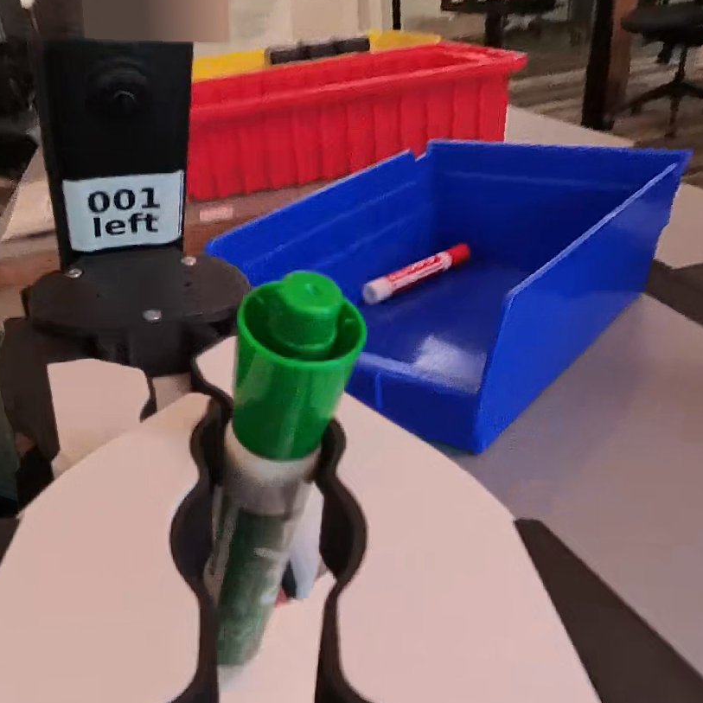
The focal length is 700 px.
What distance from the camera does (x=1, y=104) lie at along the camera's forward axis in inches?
136.70

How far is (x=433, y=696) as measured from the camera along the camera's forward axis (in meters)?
0.068

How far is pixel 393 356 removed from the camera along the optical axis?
0.520m

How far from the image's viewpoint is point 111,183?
226 mm

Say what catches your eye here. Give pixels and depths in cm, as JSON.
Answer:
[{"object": "upright green-capped marker", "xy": [288, 389], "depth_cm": 9.8}]

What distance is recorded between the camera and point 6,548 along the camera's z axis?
0.270ft

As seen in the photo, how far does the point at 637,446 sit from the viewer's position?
1.337 ft

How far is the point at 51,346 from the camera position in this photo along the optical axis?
202mm

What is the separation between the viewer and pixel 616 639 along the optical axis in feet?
0.254
